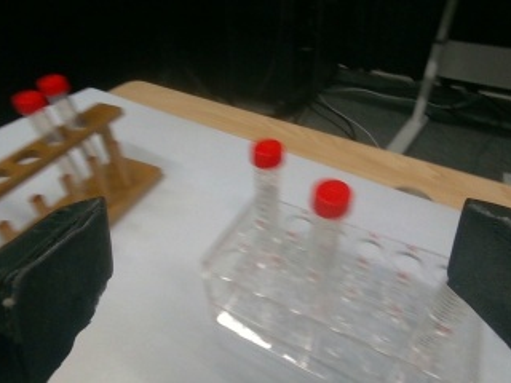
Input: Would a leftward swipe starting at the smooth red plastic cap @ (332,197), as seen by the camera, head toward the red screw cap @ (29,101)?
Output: Yes
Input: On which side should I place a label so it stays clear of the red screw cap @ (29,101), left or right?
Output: Right
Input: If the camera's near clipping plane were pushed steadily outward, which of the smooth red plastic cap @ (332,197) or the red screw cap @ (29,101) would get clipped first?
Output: The smooth red plastic cap
